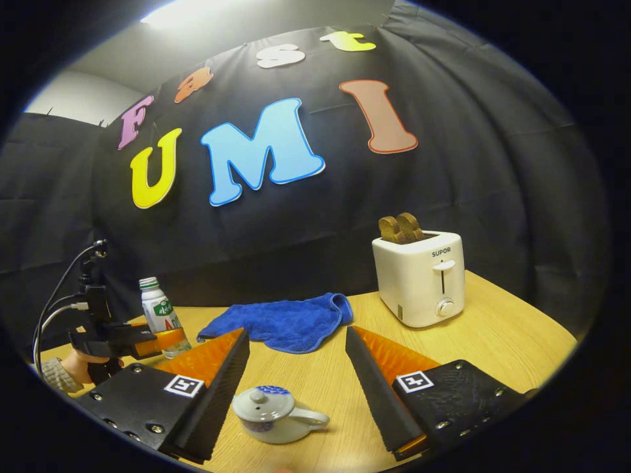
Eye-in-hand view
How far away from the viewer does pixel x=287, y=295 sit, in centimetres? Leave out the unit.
58.3

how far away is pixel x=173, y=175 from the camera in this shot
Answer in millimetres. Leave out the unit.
577

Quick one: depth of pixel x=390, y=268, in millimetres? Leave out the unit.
374

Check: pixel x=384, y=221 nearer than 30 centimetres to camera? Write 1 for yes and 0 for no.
0

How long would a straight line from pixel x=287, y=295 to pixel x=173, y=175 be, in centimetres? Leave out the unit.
60.1

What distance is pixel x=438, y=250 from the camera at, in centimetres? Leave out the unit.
28.5

